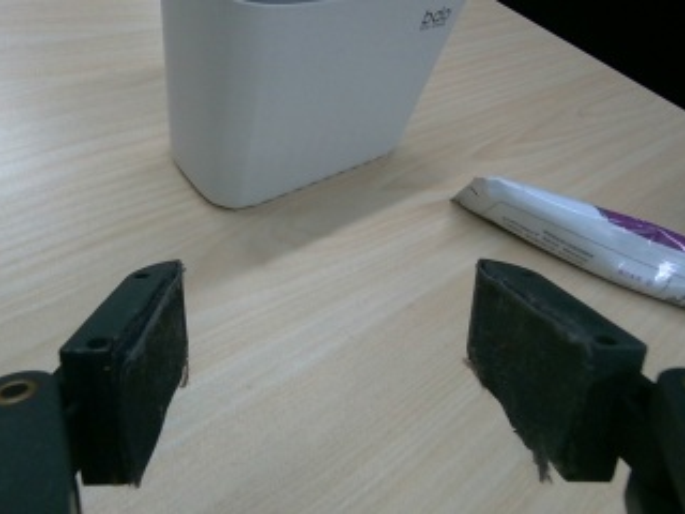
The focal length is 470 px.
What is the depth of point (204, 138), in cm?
22.1
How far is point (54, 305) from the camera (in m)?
0.197
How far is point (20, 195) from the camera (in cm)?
23.1
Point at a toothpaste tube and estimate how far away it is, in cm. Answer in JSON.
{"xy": [628, 251], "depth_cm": 25.3}
